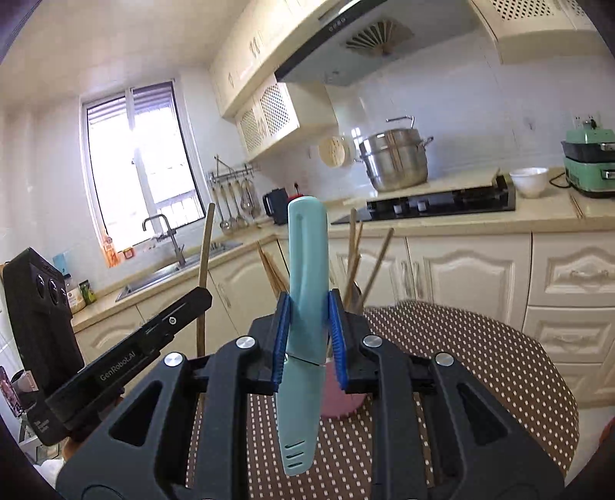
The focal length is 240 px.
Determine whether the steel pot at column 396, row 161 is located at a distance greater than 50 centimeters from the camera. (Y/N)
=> Y
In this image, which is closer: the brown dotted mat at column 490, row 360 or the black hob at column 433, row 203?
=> brown dotted mat
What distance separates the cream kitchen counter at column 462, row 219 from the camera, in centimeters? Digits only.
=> 56.1
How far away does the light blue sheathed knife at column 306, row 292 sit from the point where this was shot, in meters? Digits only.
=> 0.112
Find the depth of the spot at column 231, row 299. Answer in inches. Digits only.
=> 46.5
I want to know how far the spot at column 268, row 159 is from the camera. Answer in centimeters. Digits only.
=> 193.2
